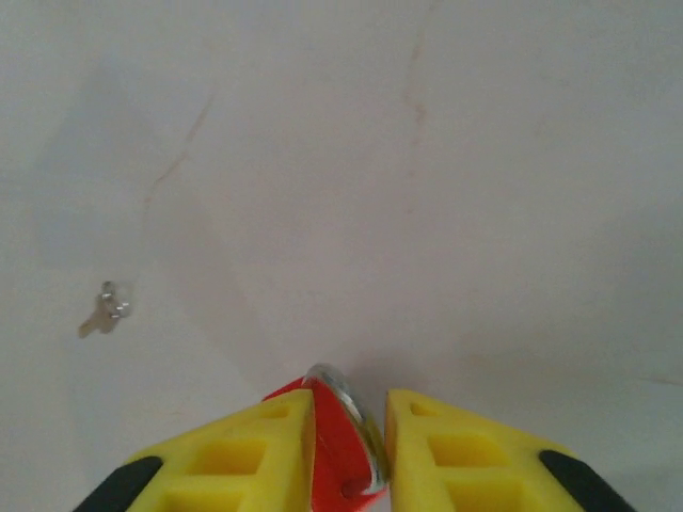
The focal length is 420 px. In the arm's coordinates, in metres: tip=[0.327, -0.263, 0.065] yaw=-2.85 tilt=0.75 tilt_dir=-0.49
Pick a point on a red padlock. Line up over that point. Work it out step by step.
Red padlock: pixel (333, 453)
Spot straight below the gripper: (369, 401)
Error right in the image ≈ -0.012 m
Error up in the image ≈ -0.015 m
Image right, in the arm's axes = (cos(yaw), sin(yaw)) = (cos(-2.85), sin(-2.85)) = (-0.958, -0.287)
Image up, in the arm's axes = (-sin(yaw), cos(yaw)) = (0.287, -0.958)
Move = error right * image right + error up * image up = -0.012 * (-0.958, -0.287) + (-0.015) * (0.287, -0.958) = (0.007, 0.018) m
Goal = tip + move = (0.327, -0.263) + (0.007, 0.018) = (0.334, -0.245) m
Distance to move = sqrt(0.007^2 + 0.018^2) = 0.019 m
Lined up before moving (within 0.02 m)? 0.019 < 0.02, so yes
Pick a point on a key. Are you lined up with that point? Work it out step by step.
Key: pixel (107, 309)
Spot straight below the gripper: (369, 401)
Error right in the image ≈ -0.204 m
Error up in the image ≈ 0.012 m
Image right, in the arm's axes = (cos(yaw), sin(yaw)) = (cos(-2.85), sin(-2.85)) = (-0.958, -0.287)
Image up, in the arm's axes = (-sin(yaw), cos(yaw)) = (0.287, -0.958)
Move = error right * image right + error up * image up = -0.204 * (-0.958, -0.287) + 0.012 * (0.287, -0.958) = (0.199, 0.047) m
Goal = tip + move = (0.327, -0.263) + (0.199, 0.047) = (0.526, -0.216) m
Distance to move = sqrt(0.199^2 + 0.047^2) = 0.204 m
Lined up (within 0.02 m)? 0.204 >= 0.02, so no
